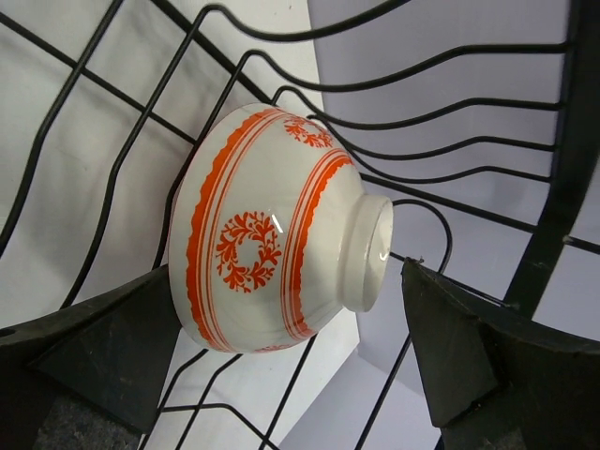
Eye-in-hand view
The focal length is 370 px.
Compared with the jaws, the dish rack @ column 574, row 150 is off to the right.
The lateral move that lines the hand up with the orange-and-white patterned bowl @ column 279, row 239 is 0.3 centimetres left.
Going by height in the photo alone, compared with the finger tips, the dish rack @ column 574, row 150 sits higher.
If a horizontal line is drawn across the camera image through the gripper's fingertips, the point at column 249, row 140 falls above it.
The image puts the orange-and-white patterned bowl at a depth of 11.5 centimetres.
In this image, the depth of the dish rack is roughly 13.4 centimetres.
